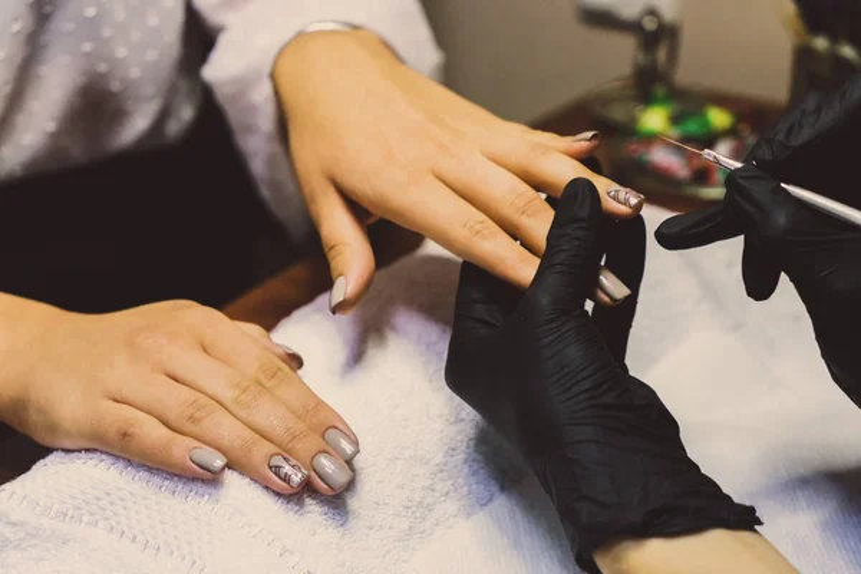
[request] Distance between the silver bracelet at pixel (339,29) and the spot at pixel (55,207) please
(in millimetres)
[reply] 176 mm
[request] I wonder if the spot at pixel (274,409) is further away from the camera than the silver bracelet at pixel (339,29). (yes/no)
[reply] no
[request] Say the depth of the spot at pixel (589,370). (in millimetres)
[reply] 453 mm
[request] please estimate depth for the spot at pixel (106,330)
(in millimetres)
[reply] 501 mm
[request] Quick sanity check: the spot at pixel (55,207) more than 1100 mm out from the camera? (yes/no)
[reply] no
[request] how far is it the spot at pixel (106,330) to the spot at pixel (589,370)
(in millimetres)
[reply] 190 mm
